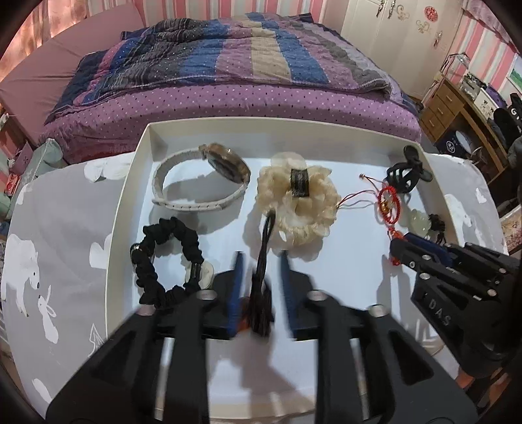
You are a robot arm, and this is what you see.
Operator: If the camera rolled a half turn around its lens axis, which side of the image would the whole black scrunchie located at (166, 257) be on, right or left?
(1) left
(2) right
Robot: 2
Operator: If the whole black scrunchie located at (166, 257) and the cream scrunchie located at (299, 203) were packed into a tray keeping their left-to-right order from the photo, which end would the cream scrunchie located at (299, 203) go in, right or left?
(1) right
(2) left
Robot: 1
